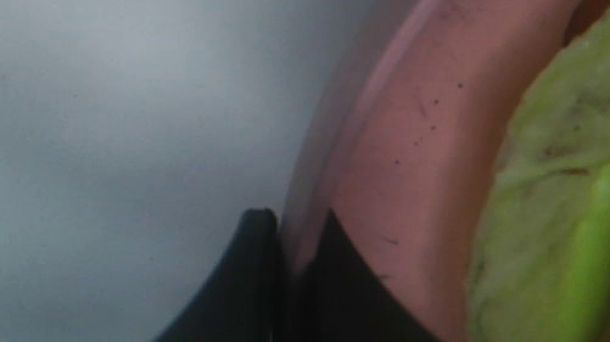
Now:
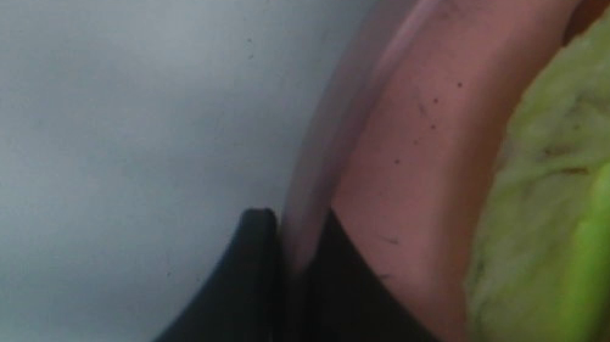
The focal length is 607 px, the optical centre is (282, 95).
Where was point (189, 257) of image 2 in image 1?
hidden
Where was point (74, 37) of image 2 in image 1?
[280, 29]
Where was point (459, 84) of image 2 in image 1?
moved
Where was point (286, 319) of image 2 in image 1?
on the gripper
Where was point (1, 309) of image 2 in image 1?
[166, 263]
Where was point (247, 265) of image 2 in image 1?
on the gripper
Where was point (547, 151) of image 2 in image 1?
moved
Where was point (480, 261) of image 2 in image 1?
moved
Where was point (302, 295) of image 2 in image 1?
on the gripper
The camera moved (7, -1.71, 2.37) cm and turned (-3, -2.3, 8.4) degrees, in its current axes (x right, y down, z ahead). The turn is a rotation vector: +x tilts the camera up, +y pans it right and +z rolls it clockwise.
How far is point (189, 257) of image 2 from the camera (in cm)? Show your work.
Same point in image 1: hidden, so can't triangulate
Depth by eye ~ 22.9 cm
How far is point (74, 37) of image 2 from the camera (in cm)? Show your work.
Same point in image 1: (280, 29)
Lens distortion: small
Corrected for the turn = (280, 29) rotated by (3, 2.3, -8.4) degrees = (292, -4)
Shift in x = 292 - 74 = 218 px
Pixels from centre = 292 - 282 = 10 px
Depth = (focal length * move right - pixels from centre * move ahead) / shift = (607 * 7 - 10 * 2.37) / 218 = (4249 - 23.7) / 218 = 4225.3 / 218 = 19.4 cm
